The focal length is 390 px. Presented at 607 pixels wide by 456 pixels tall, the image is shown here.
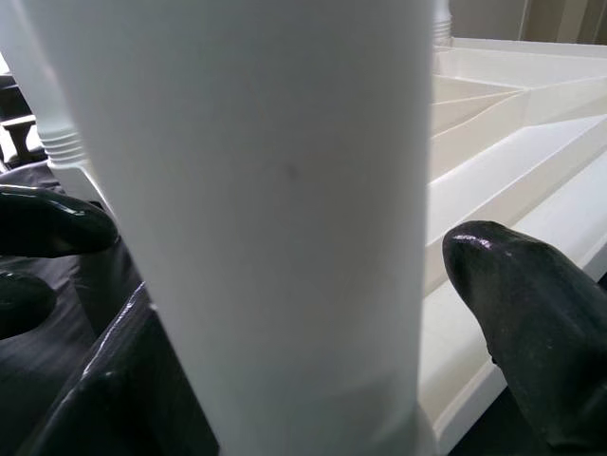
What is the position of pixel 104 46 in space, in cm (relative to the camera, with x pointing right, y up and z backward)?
(-3.2, 2.9, -6.1)

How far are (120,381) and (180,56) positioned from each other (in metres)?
0.052

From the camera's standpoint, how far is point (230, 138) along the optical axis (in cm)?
6.5

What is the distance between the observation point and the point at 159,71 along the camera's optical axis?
0.064 metres

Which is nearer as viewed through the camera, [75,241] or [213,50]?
[213,50]

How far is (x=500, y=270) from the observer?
7.6 cm

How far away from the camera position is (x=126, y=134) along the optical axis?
6.6 cm

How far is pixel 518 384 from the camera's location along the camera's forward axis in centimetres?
6.9

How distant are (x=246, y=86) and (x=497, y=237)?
0.195ft

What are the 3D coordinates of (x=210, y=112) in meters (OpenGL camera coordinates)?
(-0.016, 0.019, -0.064)

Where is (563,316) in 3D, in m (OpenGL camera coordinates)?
(0.042, -0.015, -0.061)

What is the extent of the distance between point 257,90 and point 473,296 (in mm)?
62

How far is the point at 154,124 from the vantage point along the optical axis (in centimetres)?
6.5

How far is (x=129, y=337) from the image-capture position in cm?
6.2

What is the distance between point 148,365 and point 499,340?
6.4cm

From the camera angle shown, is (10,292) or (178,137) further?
(10,292)

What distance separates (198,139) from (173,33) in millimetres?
17

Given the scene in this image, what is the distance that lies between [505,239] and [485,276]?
1.1 cm

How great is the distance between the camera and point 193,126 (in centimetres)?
6.4

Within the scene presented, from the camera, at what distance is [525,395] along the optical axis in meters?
0.066

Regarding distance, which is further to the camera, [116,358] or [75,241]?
[75,241]
